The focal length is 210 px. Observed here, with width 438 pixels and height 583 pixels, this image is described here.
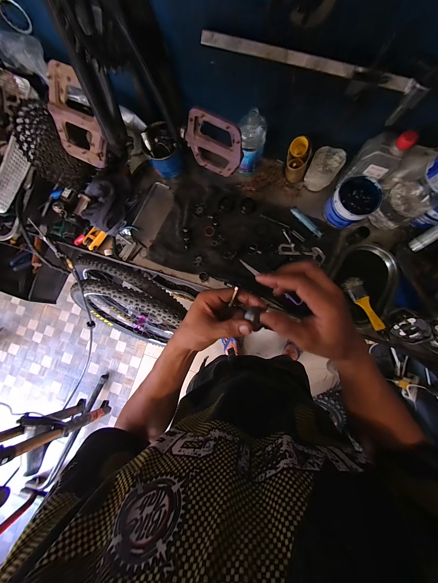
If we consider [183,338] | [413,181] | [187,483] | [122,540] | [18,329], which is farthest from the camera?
[18,329]

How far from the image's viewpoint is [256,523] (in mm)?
172

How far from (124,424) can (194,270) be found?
0.38 metres

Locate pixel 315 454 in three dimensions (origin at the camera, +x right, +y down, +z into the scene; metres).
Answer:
(0.103, 0.175, 0.229)

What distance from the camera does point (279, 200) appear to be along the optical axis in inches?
24.77

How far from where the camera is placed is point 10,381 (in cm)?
146.8

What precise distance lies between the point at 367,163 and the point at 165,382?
0.63 m

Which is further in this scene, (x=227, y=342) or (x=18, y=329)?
(x=18, y=329)

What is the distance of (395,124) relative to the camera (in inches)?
17.07

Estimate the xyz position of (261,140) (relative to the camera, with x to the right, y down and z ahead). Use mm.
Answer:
(104, -371, 526)

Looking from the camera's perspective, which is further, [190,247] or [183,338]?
[190,247]

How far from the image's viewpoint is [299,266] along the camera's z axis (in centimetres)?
25.2

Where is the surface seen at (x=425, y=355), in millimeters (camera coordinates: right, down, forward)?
(506, 157, 526)

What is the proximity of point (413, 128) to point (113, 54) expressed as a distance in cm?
54.2

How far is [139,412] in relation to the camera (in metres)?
0.36

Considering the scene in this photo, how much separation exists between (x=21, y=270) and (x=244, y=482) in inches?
40.37

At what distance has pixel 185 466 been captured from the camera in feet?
0.71

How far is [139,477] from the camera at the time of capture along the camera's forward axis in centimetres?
21.3

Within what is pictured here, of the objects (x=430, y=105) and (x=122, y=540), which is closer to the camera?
(x=122, y=540)

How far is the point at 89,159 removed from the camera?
1.087 ft

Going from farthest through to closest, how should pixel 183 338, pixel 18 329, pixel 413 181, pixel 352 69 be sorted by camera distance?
pixel 18 329 → pixel 413 181 → pixel 352 69 → pixel 183 338

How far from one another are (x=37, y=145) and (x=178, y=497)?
0.72 meters

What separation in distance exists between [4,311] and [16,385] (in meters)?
0.53
